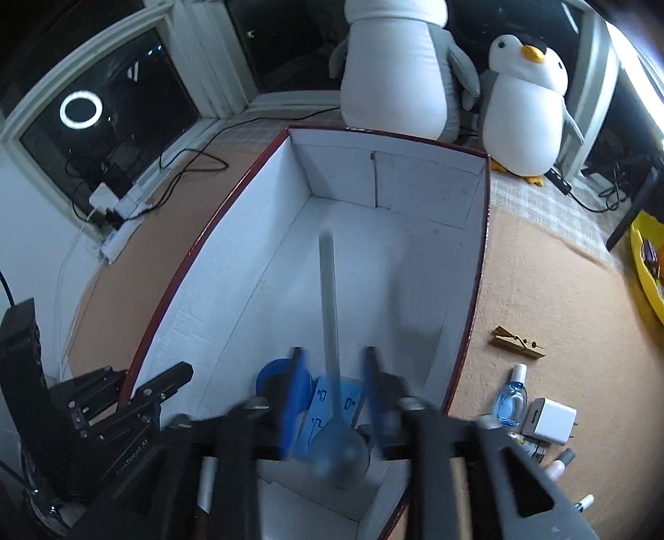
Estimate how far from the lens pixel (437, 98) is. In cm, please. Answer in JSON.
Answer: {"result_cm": 23.5}
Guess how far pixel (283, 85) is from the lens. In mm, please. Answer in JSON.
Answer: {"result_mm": 439}
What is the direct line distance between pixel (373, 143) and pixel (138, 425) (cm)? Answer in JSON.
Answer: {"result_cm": 27.9}
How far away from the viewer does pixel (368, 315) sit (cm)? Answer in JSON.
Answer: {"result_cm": 22.7}
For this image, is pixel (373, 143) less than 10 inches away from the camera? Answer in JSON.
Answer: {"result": true}
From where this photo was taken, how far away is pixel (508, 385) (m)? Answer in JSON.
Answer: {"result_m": 0.171}
